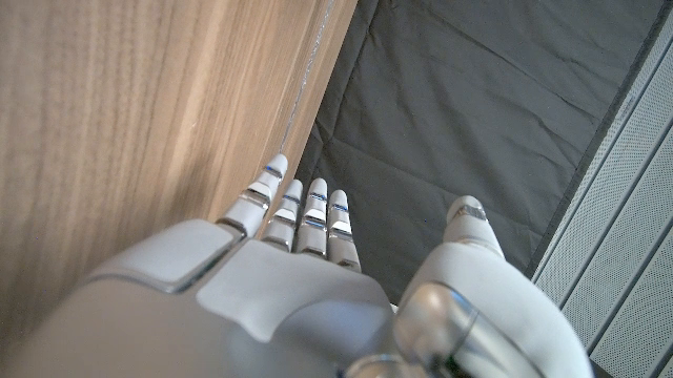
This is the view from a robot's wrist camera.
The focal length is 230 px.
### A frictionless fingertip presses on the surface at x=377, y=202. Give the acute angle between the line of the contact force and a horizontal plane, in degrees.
2°

